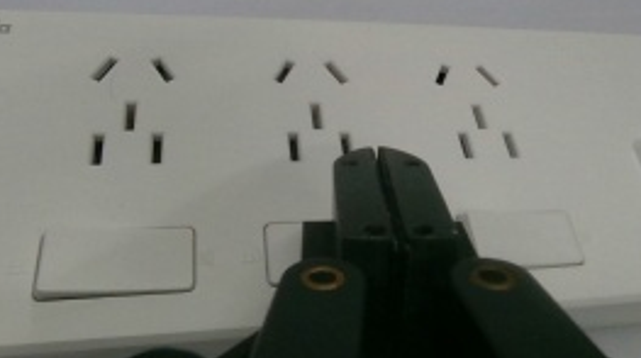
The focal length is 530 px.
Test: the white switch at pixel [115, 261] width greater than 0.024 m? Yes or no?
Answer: No.
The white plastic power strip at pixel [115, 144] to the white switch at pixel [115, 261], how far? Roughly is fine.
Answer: Approximately 0.03 m.
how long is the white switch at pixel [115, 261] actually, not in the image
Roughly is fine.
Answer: Approximately 0.03 m.
